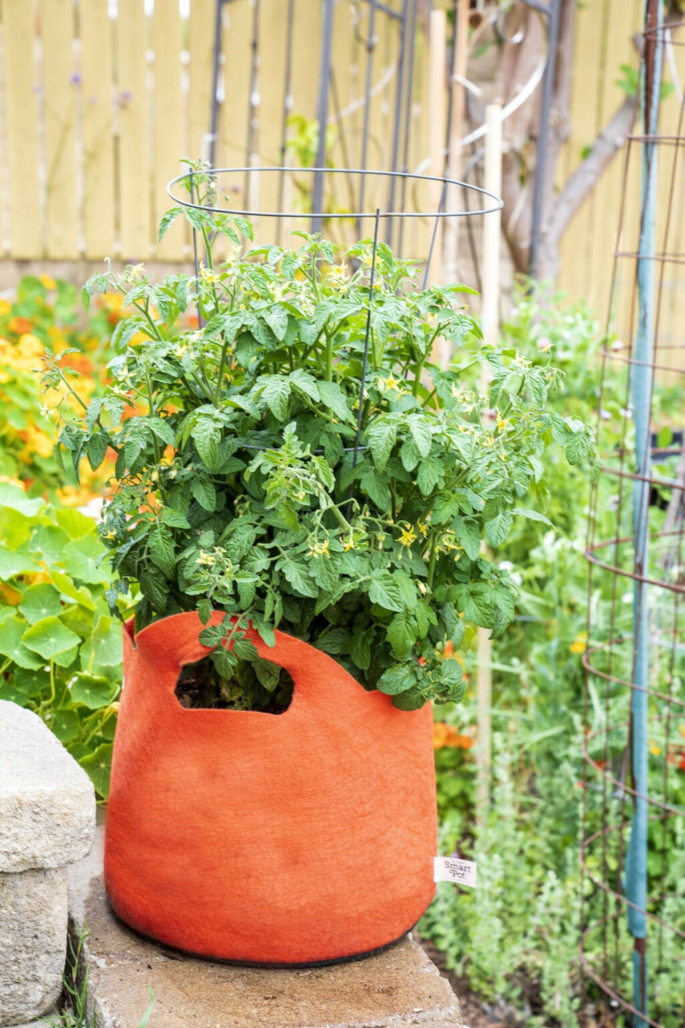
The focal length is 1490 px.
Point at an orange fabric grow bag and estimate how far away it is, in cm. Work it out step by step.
Pixel: (268, 810)
Endpoints: (114, 742), (431, 884)
Size in pixels = sqrt((431 - 114)^2 + (884 - 742)^2) = 347 px
Physical size ≈ 31.7 cm
Depth = focal length * physical size / size in pixels = 1490 * 31.7 / 347 = 136.1 cm
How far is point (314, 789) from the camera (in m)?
1.34
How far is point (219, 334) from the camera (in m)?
1.35
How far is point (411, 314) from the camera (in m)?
1.35
